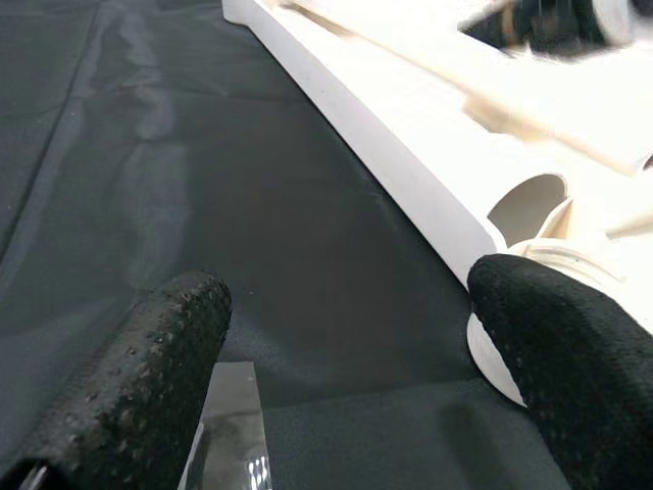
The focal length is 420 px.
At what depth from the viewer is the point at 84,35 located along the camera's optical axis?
384 mm

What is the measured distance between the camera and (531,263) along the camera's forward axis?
0.086 metres

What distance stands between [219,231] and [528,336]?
15.0cm

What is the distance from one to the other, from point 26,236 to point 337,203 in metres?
0.146

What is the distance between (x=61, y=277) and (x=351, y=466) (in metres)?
0.138

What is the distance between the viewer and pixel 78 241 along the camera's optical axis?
18.5 cm

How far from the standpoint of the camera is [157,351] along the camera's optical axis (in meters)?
0.063

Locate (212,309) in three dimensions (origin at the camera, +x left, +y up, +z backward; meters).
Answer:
(0.025, -0.014, -0.087)

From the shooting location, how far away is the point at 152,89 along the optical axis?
0.303 metres

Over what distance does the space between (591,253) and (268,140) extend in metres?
0.187

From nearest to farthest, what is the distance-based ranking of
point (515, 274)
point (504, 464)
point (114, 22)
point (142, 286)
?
point (515, 274) < point (504, 464) < point (142, 286) < point (114, 22)

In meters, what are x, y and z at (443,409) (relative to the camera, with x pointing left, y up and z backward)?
(-0.038, -0.056, -0.140)

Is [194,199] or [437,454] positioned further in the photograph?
[194,199]

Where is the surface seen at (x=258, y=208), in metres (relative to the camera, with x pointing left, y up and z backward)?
(0.037, 0.018, -0.210)

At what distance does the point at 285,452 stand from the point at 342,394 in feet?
0.088

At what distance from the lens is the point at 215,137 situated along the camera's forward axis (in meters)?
0.259

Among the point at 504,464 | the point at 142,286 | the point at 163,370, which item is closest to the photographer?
the point at 163,370

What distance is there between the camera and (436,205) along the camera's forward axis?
0.637ft

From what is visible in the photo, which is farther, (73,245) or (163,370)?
(73,245)

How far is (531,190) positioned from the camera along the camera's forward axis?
17.3 cm

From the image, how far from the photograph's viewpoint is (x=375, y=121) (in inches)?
9.31

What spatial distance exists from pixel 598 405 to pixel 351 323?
107 millimetres

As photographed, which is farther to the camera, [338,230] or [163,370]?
[338,230]
